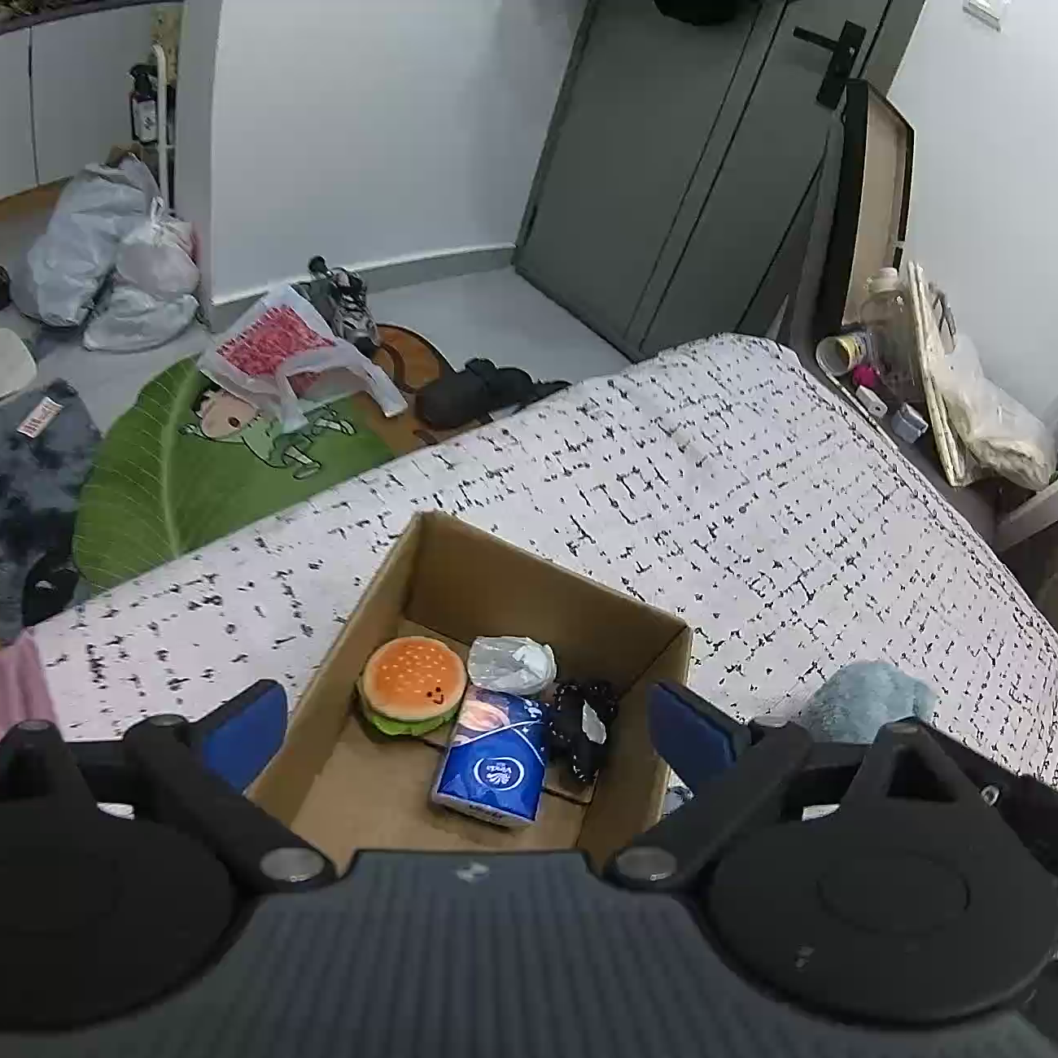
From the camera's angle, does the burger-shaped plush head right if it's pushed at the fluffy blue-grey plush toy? Yes
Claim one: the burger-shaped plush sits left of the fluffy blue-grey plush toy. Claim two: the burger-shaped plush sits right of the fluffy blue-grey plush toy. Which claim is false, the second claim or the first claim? The second claim
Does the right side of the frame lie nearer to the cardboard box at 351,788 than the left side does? No
